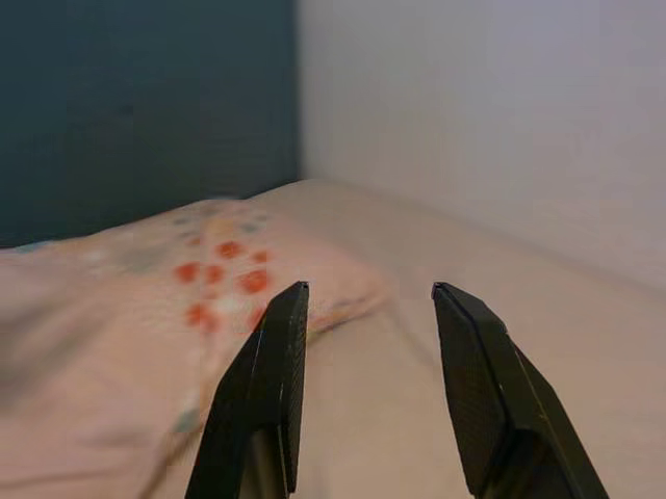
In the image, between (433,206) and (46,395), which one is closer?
(46,395)

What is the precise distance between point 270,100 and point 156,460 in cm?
73.4

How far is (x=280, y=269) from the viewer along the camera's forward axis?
557 mm

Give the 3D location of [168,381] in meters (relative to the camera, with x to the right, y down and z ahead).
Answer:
(-0.159, 0.132, 0.403)

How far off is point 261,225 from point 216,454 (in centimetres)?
58.0

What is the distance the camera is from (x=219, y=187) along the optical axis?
87.9 cm

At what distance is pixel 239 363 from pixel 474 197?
83.3 cm

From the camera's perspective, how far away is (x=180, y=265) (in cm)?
50.4

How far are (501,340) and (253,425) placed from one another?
0.160 ft

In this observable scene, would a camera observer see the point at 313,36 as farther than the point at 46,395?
Yes

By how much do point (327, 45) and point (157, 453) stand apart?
32.19 inches

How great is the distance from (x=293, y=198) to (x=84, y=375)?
639 millimetres

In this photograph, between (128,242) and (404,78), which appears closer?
(128,242)

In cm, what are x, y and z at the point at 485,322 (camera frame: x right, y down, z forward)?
(3.1, 1.6, 8.6)

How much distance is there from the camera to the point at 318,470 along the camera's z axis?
1.437ft

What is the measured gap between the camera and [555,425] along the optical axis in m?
0.067

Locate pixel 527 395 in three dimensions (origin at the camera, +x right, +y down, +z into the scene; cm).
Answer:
(3.3, 2.6, 7.2)

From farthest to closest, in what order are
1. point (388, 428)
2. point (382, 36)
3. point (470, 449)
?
point (382, 36), point (388, 428), point (470, 449)

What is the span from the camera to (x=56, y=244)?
0.518 meters

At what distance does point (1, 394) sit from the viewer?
0.351 metres

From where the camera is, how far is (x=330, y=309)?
57.8 centimetres

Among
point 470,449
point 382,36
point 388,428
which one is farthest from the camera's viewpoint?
point 382,36

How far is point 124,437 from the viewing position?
0.365 meters
